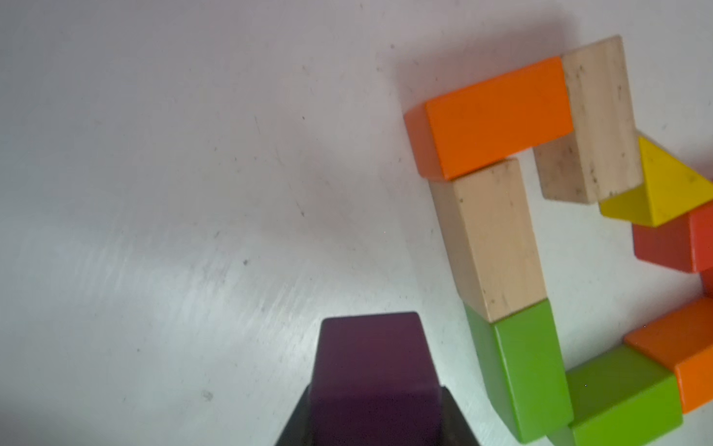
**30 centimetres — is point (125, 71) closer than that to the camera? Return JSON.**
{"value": true}

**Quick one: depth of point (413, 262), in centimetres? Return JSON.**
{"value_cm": 15.9}

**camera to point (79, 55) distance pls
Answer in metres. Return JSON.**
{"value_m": 0.130}

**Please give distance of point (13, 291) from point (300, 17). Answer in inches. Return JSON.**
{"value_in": 6.2}

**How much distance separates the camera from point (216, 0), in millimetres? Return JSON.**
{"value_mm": 133}

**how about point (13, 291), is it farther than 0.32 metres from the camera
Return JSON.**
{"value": false}

